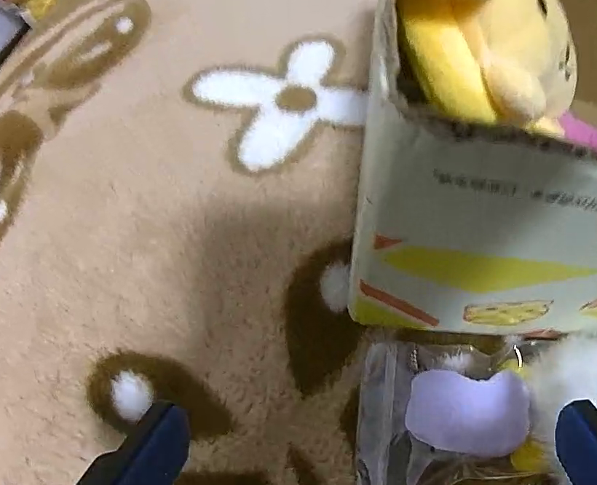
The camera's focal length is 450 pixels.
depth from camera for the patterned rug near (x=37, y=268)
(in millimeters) 188mm
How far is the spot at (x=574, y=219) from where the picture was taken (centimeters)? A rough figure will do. 7cm
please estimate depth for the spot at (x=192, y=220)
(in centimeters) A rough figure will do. 19cm
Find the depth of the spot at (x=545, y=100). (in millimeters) 99mm
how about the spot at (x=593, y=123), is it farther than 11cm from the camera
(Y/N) Y
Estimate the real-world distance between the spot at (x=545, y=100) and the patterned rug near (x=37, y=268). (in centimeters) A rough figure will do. 21cm
